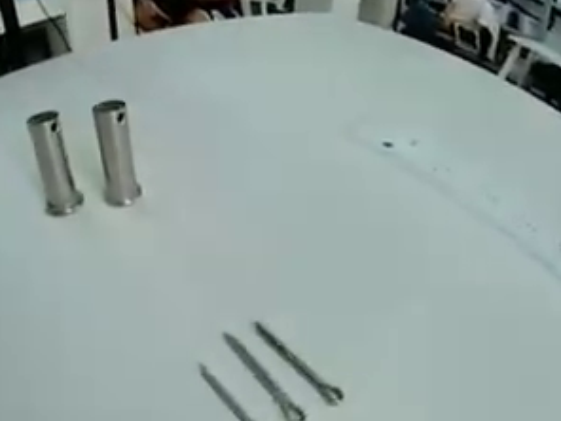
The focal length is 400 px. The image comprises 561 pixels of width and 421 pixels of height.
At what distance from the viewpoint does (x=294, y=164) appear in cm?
30.0

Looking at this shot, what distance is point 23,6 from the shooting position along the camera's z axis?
1555 millimetres

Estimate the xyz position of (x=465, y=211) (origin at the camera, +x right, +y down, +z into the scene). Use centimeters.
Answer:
(14.2, -0.6, 28.6)

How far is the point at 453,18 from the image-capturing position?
3.492 meters

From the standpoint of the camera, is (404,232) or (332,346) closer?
(332,346)

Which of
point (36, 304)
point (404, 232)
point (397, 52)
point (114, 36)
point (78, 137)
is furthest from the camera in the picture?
point (114, 36)

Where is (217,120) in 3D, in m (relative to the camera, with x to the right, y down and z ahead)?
(-0.052, -0.080, 0.347)

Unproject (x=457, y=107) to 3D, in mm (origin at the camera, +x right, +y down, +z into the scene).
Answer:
(239, -143, 488)

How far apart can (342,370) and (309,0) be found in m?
3.496

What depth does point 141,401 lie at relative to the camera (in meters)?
0.141

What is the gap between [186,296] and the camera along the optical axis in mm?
187

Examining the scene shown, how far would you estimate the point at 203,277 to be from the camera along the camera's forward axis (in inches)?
7.82

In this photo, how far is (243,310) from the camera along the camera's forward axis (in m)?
0.186

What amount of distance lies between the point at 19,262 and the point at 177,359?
0.370ft

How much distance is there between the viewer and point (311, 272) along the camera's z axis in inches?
8.36

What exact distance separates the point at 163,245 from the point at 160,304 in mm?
42

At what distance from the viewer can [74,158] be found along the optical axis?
11.08 inches

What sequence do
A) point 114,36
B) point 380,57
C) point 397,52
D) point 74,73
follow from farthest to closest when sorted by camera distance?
point 114,36 → point 397,52 → point 380,57 → point 74,73

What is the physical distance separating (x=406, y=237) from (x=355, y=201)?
0.043m

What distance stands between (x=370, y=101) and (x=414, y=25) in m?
3.799

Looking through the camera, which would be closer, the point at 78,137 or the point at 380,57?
the point at 78,137

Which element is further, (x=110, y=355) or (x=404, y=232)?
(x=404, y=232)

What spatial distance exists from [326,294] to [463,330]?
0.079m
